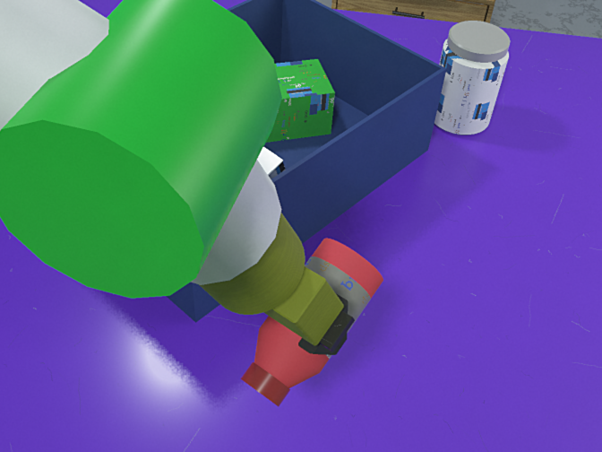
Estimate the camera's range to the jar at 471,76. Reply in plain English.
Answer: Approximately 85.8 cm.
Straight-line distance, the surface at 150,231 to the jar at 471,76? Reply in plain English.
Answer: I get 68.1 cm.
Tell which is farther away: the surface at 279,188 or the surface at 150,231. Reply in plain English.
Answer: The surface at 279,188 lies farther out.
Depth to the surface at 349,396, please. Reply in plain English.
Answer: 65.5 cm, roughly.
